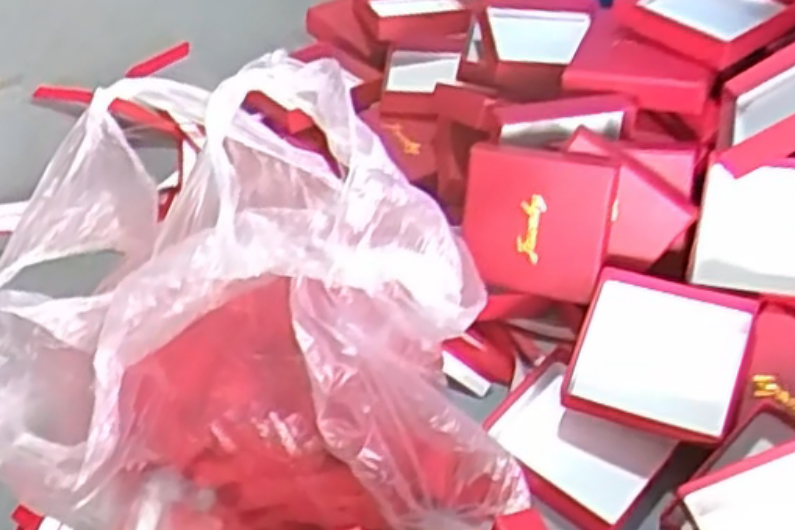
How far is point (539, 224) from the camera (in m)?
0.609
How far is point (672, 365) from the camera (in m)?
0.577
